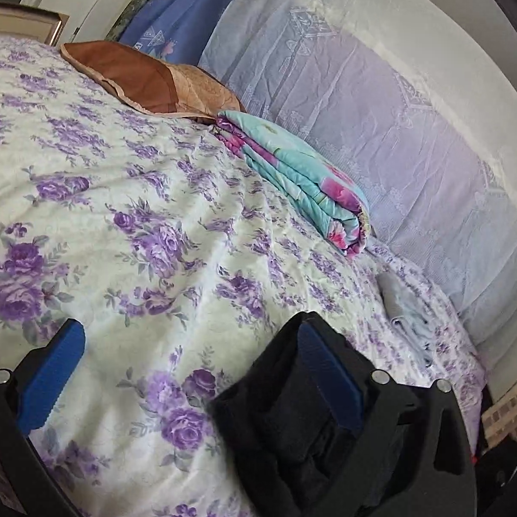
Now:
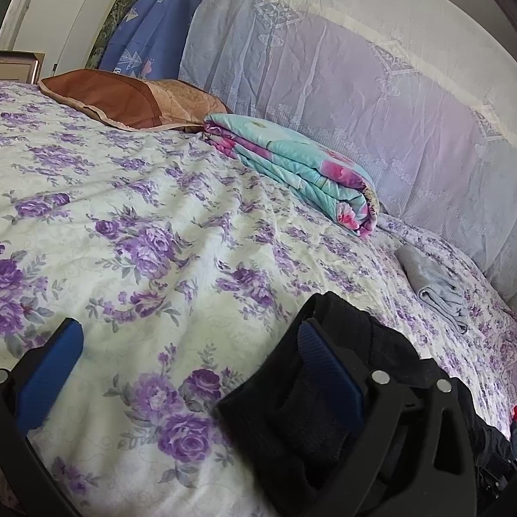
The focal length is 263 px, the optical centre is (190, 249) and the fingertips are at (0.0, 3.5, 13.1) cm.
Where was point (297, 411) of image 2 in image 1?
[278, 413]
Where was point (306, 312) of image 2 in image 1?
[292, 328]
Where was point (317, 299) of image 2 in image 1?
[303, 315]
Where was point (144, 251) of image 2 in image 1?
[157, 249]
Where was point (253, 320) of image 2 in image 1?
[246, 328]
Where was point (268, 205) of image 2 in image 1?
[268, 214]
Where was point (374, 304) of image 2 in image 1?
[349, 326]
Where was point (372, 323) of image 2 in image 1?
[346, 343]
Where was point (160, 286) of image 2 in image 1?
[167, 285]
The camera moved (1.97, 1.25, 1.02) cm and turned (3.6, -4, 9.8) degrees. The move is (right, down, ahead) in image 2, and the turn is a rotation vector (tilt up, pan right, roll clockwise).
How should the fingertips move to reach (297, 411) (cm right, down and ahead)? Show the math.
Match in image 1: (278, 413)
Lens distortion: too large to triangulate
Estimated depth ≈ 8.7 cm
Right of the camera ≈ 4.4 cm
Down from the camera ≈ 6.7 cm
Offset = (right, down, depth) − fingertips = (4.4, 6.7, 8.7) − (0.0, 3.5, 13.1) = (4.4, 3.2, -4.4) cm
Between the fingers? no
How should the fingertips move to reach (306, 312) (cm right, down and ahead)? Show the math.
Match in image 1: (292, 328)
Lens distortion: noticeable, but triangulation still works here
With the camera's turn undone = (292, 328) rotated by (-3.6, 4, -9.8) degrees = (330, 328)
Shift in x = 330 − 306 = 24 px
Pixels from centre = 330 − 190 = 140 px
Depth = (focal length × move right − pixels from centre × move ahead) / shift = (263 × 1.97 − 140 × 1.02) / 24 = (518.11 − 142.8) / 24 = 375.31 / 24 = 15.6 cm
Right of the camera ≈ 7.6 cm
Down from the camera ≈ 4.1 cm
Offset = (right, down, depth) − fingertips = (7.6, 4.1, 15.6) − (0.0, 3.5, 13.1) = (7.6, 0.6, 2.5) cm
Between the fingers? no
